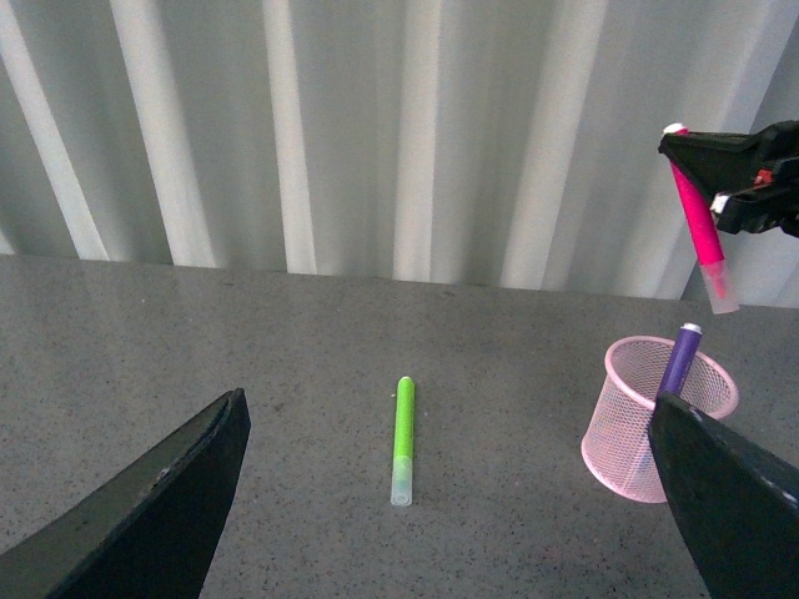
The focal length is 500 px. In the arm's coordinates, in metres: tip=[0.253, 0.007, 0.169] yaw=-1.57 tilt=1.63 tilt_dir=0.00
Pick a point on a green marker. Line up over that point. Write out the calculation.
Green marker: at (403, 429)
Where the gripper would land: below the picture
Error right in the picture ≈ 0.003 m
Error up in the picture ≈ 0.253 m
Picture right, in the arm's axes = (cos(yaw), sin(yaw)) = (cos(-1.57), sin(-1.57)) = (0.001, -1.000)
Picture up, in the arm's axes = (-sin(yaw), cos(yaw)) = (1.000, 0.001)
Move = error right × picture right + error up × picture up = 0.003 × (0.001, -1.000) + 0.253 × (1.000, 0.001) = (0.253, -0.003) m
Goal = tip + move = (0.253, 0.007) + (0.253, -0.003) = (0.506, 0.004) m
Distance to move = √(0.253² + (-0.003)²) = 0.253 m
Lined up before moving (within 0.02 m)? 0.253 ≥ 0.02, so no
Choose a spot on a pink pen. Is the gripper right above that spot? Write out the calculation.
Pink pen: at (697, 215)
Where the gripper would land: below the picture
Error right in the picture ≈ 0.189 m
Error up in the picture ≈ 0.234 m
Picture right, in the arm's axes = (cos(yaw), sin(yaw)) = (cos(-1.57), sin(-1.57)) = (0.001, -1.000)
Picture up, in the arm's axes = (-sin(yaw), cos(yaw)) = (1.000, 0.001)
Move = error right × picture right + error up × picture up = 0.189 × (0.001, -1.000) + 0.234 × (1.000, 0.001) = (0.234, -0.189) m
Goal = tip + move = (0.253, 0.007) + (0.234, -0.189) = (0.487, -0.182) m
Distance to move = √(0.234² + (-0.189)²) = 0.301 m
Lined up (within 0.02 m)? 0.301 ≥ 0.02, so no
